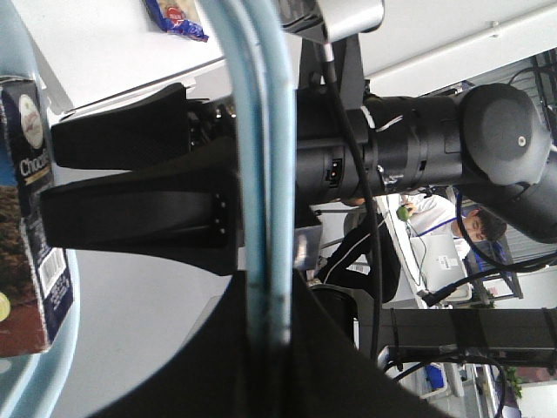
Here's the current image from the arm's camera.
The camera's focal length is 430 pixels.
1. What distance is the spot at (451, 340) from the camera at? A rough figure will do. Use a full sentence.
In camera coordinates, the spot at (451, 340) has a depth of 43 cm.
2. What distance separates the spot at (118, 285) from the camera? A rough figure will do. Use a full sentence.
The estimated depth of the spot at (118, 285) from the camera is 133 cm.
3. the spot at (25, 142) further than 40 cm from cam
No.
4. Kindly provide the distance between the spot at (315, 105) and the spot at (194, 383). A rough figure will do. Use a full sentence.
In the real scene, the spot at (315, 105) and the spot at (194, 383) are separated by 19 cm, point to point.
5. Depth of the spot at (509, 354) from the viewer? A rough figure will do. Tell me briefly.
The depth of the spot at (509, 354) is 42 cm.
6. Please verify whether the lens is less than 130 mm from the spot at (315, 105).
No.
